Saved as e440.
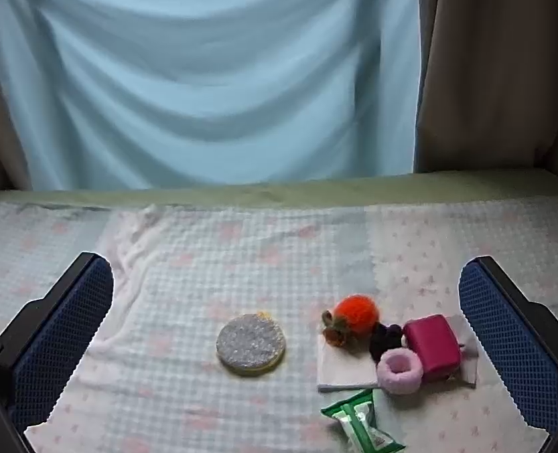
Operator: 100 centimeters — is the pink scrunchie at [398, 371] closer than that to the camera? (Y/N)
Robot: Y
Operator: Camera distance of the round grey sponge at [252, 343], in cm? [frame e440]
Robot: 63.9
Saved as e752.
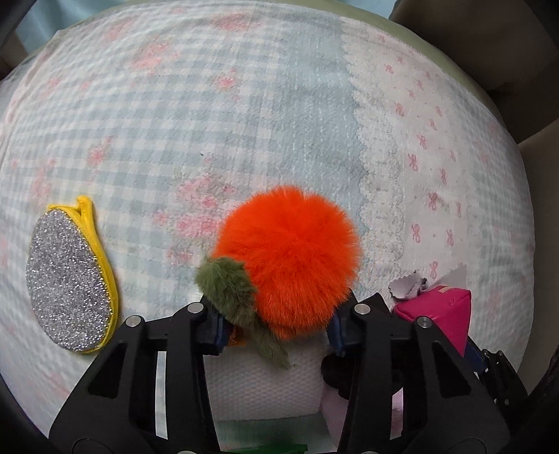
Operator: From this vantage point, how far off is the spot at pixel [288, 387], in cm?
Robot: 10.5
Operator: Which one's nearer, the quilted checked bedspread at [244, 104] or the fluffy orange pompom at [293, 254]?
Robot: fluffy orange pompom
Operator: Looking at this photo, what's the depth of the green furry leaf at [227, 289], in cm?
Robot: 7.6
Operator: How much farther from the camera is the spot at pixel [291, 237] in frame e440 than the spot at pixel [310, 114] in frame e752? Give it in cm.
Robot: 67.5
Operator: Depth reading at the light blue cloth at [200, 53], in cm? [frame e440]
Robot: 97.4
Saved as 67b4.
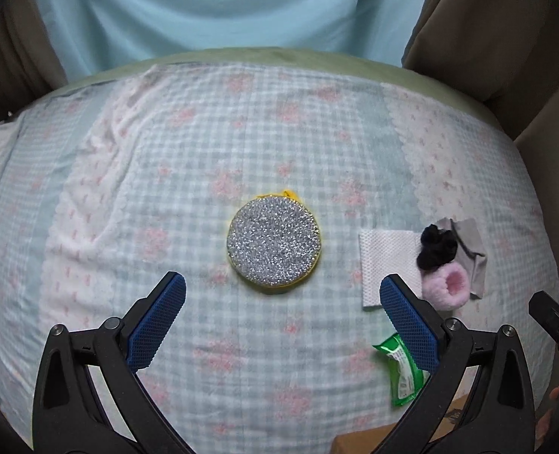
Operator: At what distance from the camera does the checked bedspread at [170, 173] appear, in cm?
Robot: 28.2
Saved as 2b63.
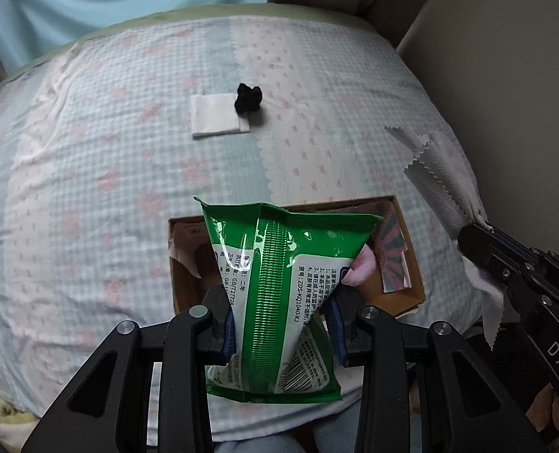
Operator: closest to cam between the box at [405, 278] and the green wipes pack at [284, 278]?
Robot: green wipes pack
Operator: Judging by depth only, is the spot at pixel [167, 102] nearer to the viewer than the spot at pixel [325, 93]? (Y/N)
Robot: Y
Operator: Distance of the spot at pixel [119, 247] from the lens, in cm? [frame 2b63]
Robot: 32.9
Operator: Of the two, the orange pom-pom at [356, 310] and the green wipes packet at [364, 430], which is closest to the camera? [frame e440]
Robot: green wipes packet
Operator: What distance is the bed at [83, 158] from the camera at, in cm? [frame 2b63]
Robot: 34.3
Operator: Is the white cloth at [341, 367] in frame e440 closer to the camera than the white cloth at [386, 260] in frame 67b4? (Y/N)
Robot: N
